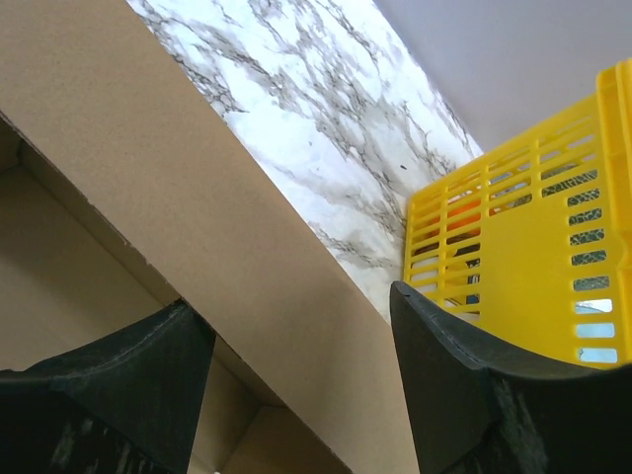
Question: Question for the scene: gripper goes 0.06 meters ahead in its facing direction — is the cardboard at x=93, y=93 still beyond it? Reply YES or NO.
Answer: NO

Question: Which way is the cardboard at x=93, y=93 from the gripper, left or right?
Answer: Left

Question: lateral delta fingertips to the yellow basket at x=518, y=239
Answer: 0.170 meters to the right

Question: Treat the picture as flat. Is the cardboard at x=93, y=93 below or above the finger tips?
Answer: Above

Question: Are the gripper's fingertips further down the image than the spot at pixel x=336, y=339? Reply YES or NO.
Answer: NO

